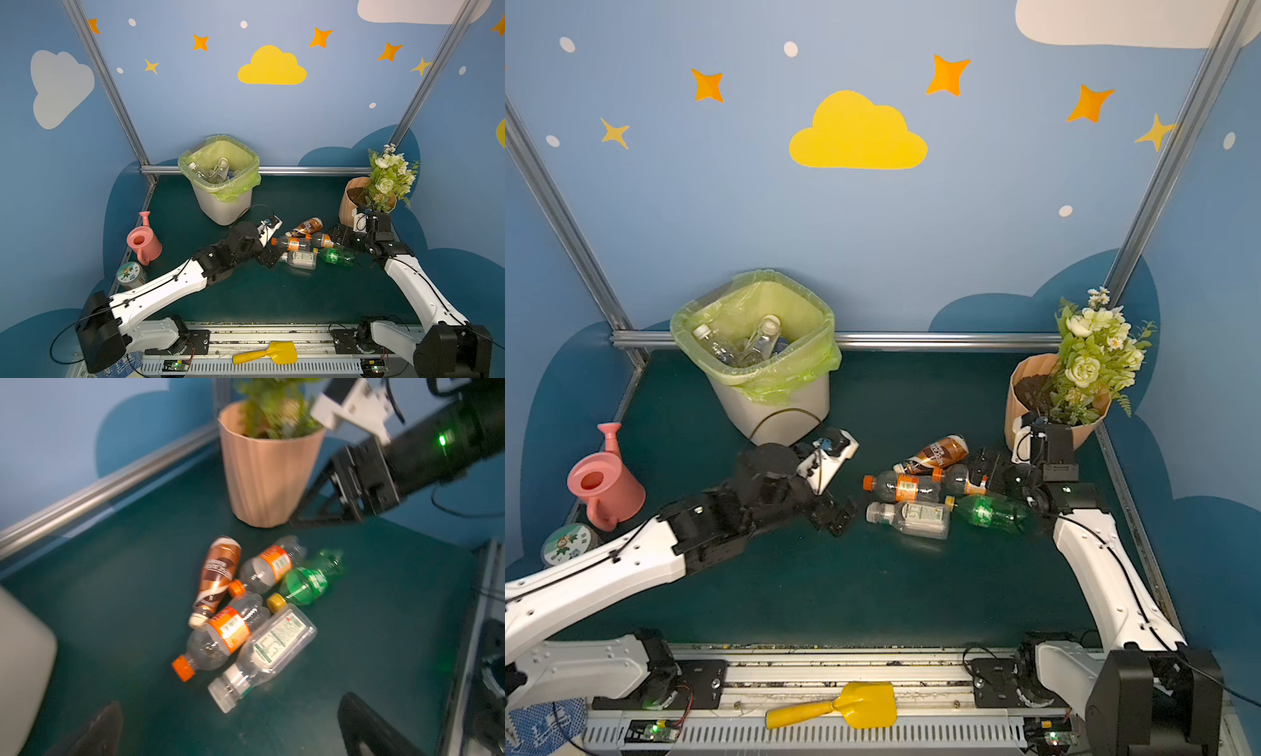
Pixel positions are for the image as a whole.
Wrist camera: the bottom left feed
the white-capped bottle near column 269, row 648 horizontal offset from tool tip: Right 6 cm
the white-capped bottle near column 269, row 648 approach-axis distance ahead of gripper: 15 cm
